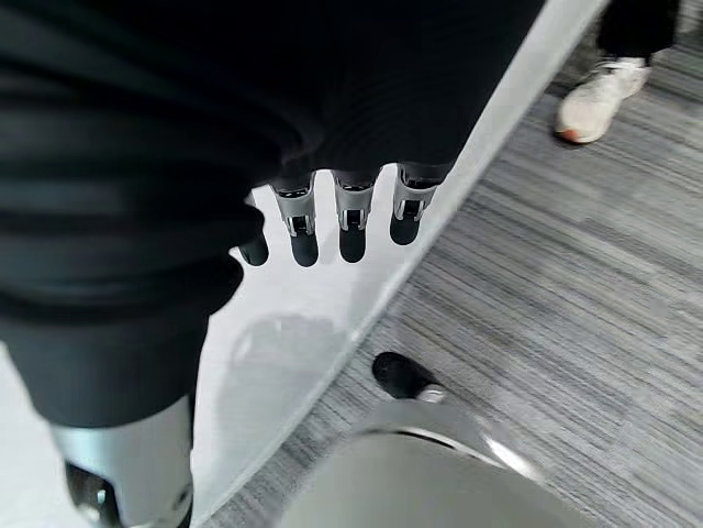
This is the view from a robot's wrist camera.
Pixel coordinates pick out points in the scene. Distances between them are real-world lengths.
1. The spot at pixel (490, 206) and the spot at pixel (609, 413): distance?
About 36.8 centimetres
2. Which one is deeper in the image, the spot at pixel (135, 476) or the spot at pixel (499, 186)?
The spot at pixel (499, 186)
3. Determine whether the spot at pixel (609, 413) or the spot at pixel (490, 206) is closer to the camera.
The spot at pixel (609, 413)
